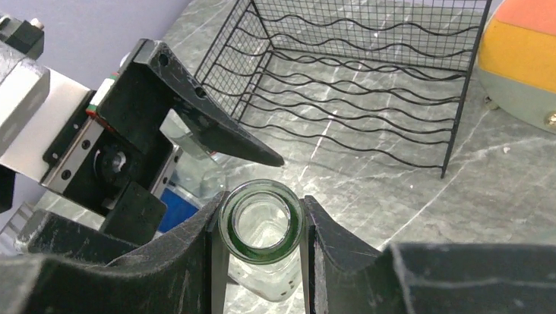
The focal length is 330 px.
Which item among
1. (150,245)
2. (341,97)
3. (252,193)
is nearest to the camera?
(150,245)

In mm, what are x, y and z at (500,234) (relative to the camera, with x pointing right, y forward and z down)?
(289, 420, 101)

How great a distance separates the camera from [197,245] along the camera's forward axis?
0.288ft

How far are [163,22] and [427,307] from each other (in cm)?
93.8

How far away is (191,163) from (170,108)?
0.384 m

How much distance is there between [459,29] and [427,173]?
283mm

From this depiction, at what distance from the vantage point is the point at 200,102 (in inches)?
8.88

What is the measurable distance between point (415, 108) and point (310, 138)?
0.178 metres

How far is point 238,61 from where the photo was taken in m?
0.704

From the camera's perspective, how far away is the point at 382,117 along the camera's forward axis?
542 millimetres

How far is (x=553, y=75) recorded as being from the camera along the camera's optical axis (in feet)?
1.199

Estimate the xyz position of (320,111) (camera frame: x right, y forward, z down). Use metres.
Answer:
(0.075, 0.586, -0.081)

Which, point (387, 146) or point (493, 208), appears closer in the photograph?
point (493, 208)

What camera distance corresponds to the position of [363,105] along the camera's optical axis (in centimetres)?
56.5

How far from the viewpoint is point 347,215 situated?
491 mm

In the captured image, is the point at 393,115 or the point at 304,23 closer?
the point at 393,115

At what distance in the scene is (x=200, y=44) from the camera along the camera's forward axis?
76.6cm

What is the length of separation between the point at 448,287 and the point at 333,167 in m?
0.507

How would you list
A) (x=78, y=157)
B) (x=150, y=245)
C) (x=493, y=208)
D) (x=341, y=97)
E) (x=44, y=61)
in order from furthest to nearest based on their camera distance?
(x=44, y=61) → (x=341, y=97) → (x=493, y=208) → (x=78, y=157) → (x=150, y=245)

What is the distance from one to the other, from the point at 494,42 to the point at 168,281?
45.0 cm

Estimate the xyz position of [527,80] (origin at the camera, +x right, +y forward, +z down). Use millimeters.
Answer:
(301, 393, -92)

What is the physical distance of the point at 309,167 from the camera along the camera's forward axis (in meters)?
0.545

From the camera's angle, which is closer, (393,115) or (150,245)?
(150,245)
